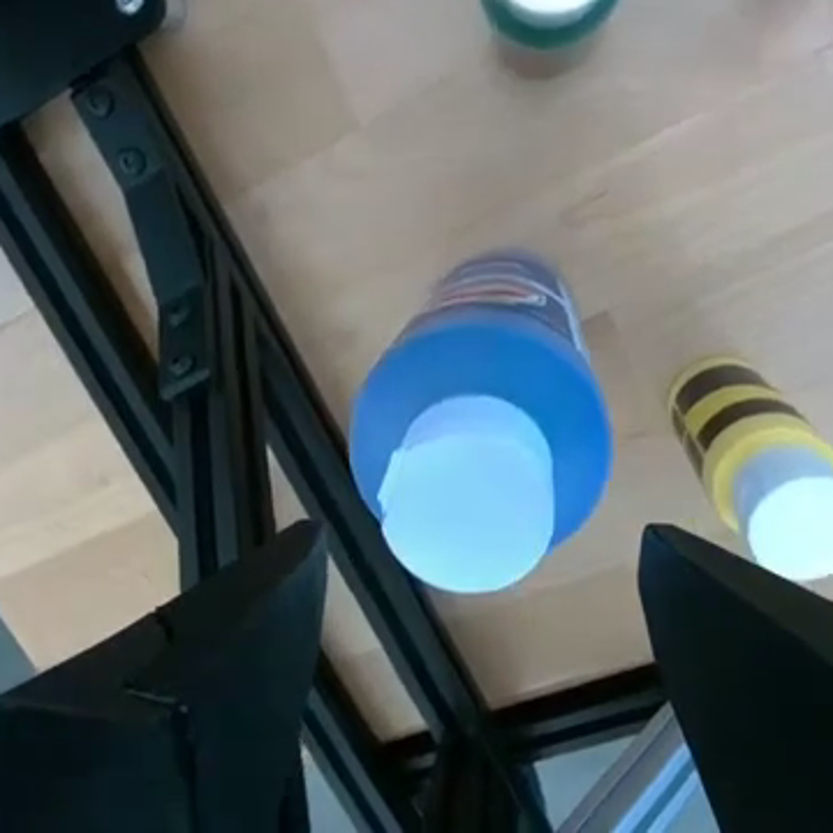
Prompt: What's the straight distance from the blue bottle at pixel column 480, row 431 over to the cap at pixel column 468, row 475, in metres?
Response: 0.008 m

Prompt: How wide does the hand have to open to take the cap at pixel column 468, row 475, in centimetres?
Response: 2.8 cm

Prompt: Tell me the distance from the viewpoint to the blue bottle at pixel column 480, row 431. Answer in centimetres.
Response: 12.2 cm

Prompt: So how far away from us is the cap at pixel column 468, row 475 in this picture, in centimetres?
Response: 11.9 cm

